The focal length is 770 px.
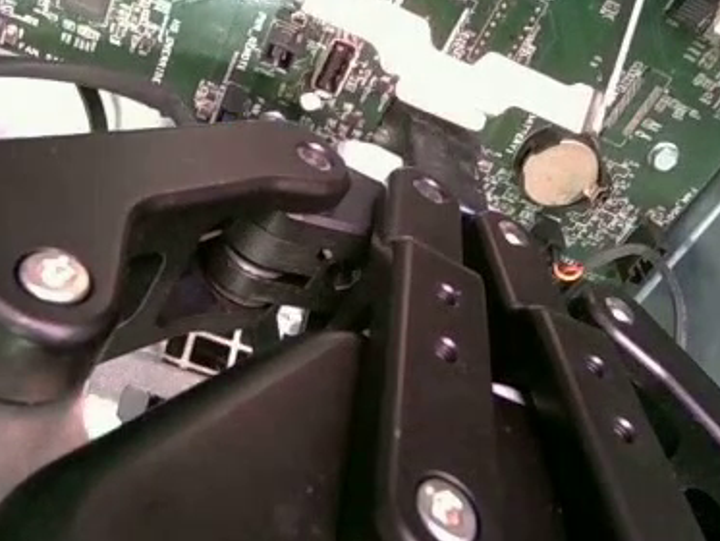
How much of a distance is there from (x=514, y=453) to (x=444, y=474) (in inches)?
0.84

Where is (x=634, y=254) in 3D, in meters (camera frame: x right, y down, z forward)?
(0.071, -0.004, 0.199)

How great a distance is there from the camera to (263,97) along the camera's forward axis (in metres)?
0.188

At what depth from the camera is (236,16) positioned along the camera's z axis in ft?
0.573

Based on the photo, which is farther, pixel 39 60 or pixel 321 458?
pixel 39 60

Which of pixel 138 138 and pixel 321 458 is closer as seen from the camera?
pixel 321 458

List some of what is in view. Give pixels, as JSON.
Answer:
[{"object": "cpu cover", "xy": [464, 76]}]

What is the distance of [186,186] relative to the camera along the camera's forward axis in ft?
0.306

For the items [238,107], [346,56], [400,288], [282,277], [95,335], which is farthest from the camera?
[238,107]

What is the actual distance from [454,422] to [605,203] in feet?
0.480

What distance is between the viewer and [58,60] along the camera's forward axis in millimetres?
178

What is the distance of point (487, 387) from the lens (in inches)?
3.26

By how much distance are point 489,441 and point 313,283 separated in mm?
45

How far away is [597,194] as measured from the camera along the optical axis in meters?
0.199

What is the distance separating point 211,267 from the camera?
0.109 m

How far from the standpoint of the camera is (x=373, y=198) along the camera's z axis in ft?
0.412

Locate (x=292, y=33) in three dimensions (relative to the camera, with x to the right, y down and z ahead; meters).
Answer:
(-0.016, -0.056, 0.176)

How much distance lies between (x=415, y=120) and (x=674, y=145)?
0.082 m
